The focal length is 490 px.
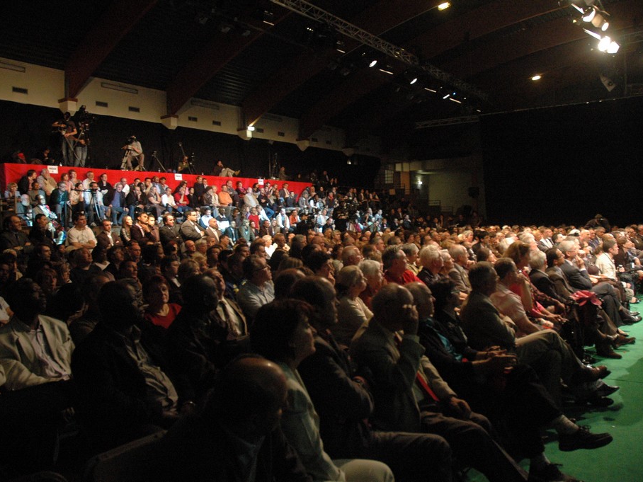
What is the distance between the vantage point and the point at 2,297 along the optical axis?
3.94 meters

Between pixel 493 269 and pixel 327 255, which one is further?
pixel 327 255

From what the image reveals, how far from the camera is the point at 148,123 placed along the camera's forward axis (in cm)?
1439

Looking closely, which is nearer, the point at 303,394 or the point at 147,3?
the point at 303,394

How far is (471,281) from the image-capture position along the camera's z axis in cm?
327

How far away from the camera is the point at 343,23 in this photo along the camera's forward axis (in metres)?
12.3

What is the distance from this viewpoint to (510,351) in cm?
310

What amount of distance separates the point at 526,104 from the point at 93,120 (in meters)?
15.0

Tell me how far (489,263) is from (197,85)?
40.2 feet

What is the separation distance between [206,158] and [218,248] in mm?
11137

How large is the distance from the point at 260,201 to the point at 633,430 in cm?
1131

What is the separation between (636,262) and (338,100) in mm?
11221

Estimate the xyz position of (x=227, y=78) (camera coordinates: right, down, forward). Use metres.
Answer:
(-2.84, -4.93, 14.97)

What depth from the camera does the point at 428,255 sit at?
4.30 metres

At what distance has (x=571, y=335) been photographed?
458 centimetres

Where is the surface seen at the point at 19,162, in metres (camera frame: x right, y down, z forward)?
(-6.13, -1.59, 10.06)

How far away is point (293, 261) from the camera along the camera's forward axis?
3.53 m

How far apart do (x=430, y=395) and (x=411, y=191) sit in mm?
21326

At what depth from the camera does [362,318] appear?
285cm

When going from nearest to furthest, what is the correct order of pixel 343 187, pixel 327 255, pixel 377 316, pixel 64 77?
pixel 377 316, pixel 327 255, pixel 64 77, pixel 343 187

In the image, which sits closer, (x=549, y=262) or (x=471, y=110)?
(x=549, y=262)

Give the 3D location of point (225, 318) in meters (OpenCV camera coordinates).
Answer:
(-0.58, 0.46, 2.97)

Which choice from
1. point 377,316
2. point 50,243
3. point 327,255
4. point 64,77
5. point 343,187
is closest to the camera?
point 377,316
